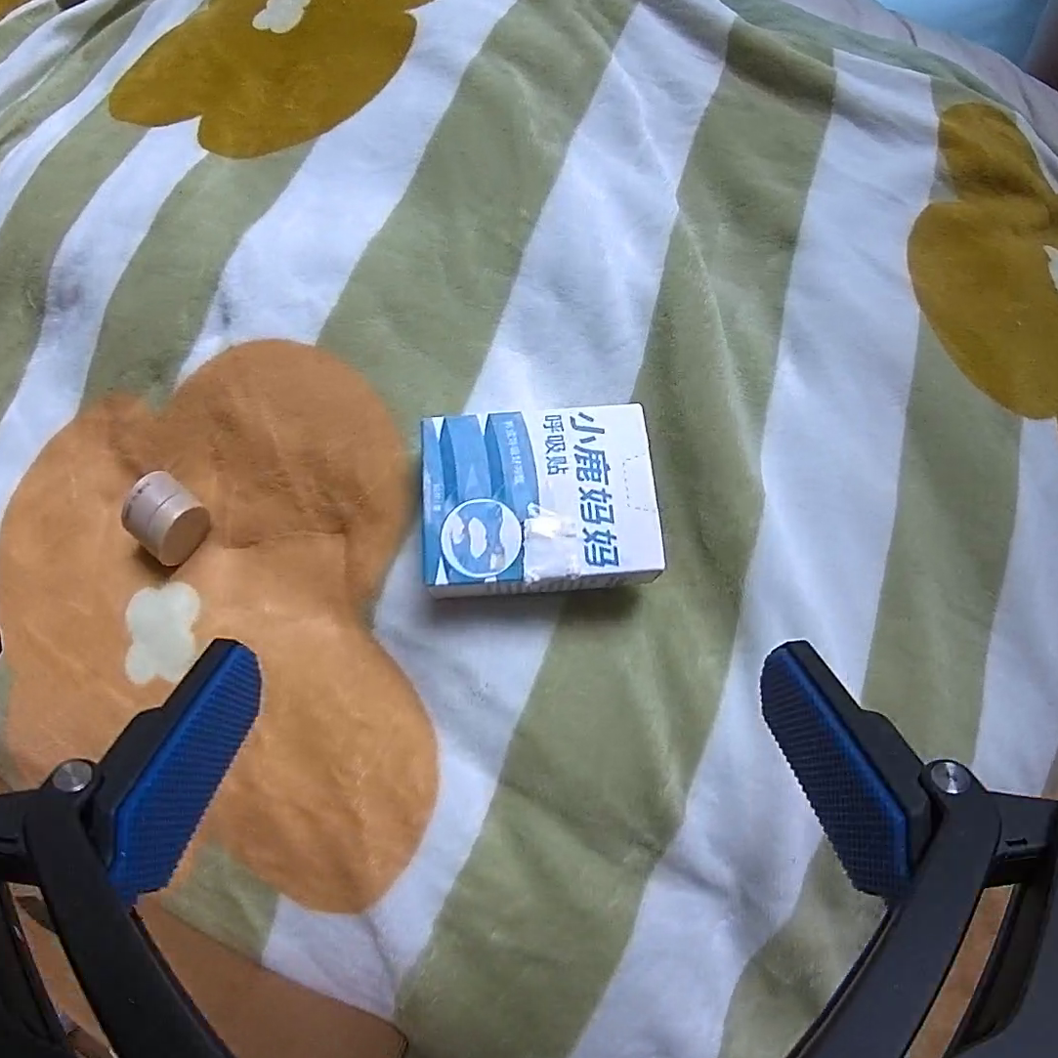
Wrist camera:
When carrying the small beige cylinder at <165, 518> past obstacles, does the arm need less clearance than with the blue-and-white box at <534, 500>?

yes

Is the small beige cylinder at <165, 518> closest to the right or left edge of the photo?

left

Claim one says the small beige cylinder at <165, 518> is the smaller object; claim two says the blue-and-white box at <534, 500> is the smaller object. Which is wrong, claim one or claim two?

claim two

